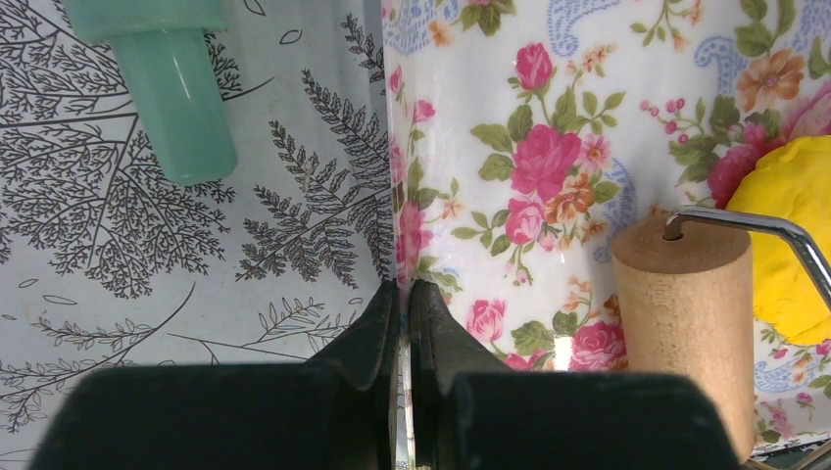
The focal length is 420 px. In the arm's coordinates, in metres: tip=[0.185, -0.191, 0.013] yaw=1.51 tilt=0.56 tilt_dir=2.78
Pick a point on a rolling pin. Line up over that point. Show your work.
Rolling pin: pixel (682, 268)
Where the gripper would land: (409, 287)
Error right in the picture ≈ 0.080 m
Error up in the picture ≈ 0.016 m
Picture right, in the arm's axes = (cos(yaw), sin(yaw)) = (cos(1.51), sin(1.51)) = (0.061, 0.998)
Picture up, in the arm's axes = (-sin(yaw), cos(yaw)) = (-0.998, 0.061)
Move = error right * picture right + error up * picture up = 0.080 * (0.061, 0.998) + 0.016 * (-0.998, 0.061) = (-0.011, 0.081) m
New position = tip + move = (0.185, -0.191) + (-0.011, 0.081) = (0.174, -0.110) m
Distance to move = sqrt((-0.011)^2 + 0.081^2) = 0.082 m
Lined up to begin with (within 0.02 m)? 0.082 >= 0.02, so no
